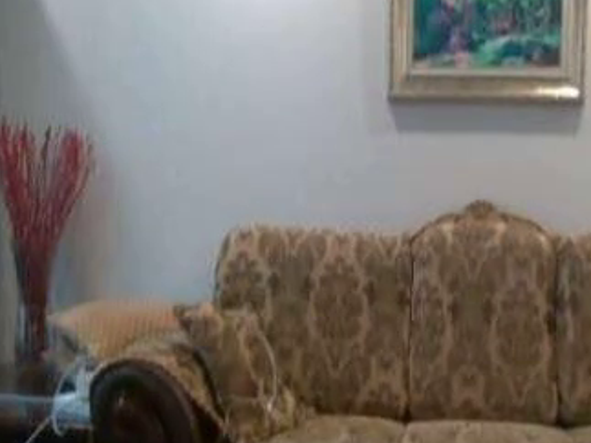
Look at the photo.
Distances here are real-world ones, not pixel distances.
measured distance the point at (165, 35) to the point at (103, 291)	0.87 metres
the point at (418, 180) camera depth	2.46 metres
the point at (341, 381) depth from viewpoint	2.12 metres
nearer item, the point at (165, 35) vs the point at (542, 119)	The point at (542, 119)
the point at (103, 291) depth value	2.75 metres
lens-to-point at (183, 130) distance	2.70 metres
